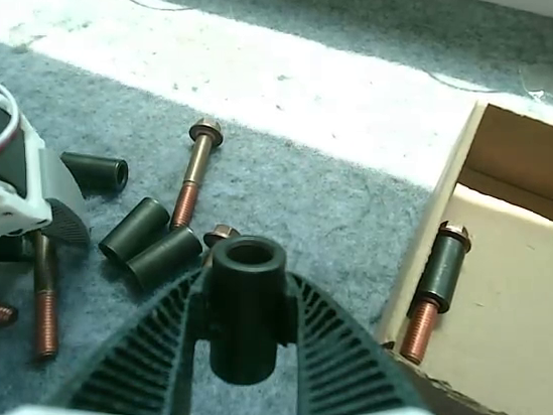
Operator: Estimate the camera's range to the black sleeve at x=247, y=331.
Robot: 5 inches
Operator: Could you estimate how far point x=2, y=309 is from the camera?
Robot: 8 inches
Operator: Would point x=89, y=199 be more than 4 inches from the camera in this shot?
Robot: Yes
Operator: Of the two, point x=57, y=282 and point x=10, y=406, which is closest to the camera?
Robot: Point x=10, y=406
